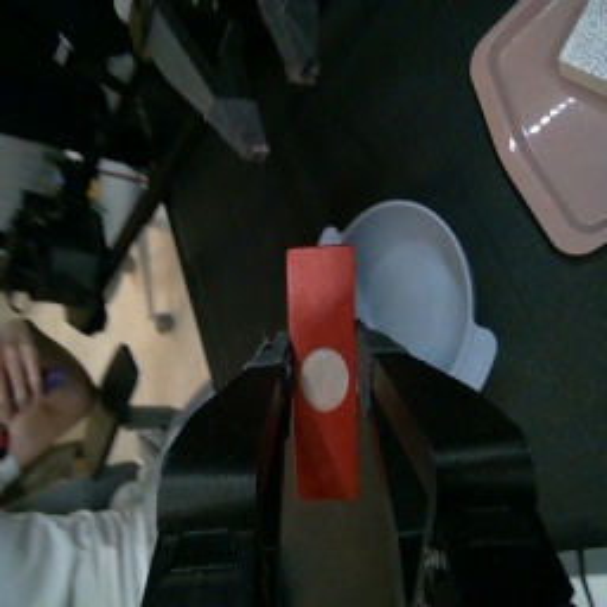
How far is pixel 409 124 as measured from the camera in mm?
342

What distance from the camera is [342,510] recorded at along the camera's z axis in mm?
352

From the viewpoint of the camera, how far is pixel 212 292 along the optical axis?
484 millimetres

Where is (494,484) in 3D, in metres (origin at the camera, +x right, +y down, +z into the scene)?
(0.037, 0.027, 0.072)

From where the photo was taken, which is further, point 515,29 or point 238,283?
point 238,283

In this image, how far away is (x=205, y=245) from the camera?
1.643ft

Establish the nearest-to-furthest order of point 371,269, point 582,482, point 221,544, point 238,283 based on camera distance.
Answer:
1. point 221,544
2. point 582,482
3. point 371,269
4. point 238,283

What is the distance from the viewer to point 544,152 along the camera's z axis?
27.3 cm

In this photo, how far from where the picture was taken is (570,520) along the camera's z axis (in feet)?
0.824

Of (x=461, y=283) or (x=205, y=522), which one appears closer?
(x=205, y=522)

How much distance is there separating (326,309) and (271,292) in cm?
29.5

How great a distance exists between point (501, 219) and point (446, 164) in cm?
5.8

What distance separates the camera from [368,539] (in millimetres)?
336

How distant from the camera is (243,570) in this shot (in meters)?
0.067

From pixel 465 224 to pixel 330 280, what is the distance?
0.219 metres

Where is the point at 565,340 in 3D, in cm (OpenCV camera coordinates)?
(18.4, 2.0, 26.1)

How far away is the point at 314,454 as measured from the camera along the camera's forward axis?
13.5 centimetres

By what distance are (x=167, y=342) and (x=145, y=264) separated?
35.6cm

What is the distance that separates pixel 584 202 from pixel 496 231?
5.7 centimetres

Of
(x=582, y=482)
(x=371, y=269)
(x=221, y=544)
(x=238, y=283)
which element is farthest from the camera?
(x=238, y=283)

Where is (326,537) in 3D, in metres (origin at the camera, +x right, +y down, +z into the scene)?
(0.020, 0.172, 0.361)

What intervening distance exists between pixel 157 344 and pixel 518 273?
5.991 ft

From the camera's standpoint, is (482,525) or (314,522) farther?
(314,522)
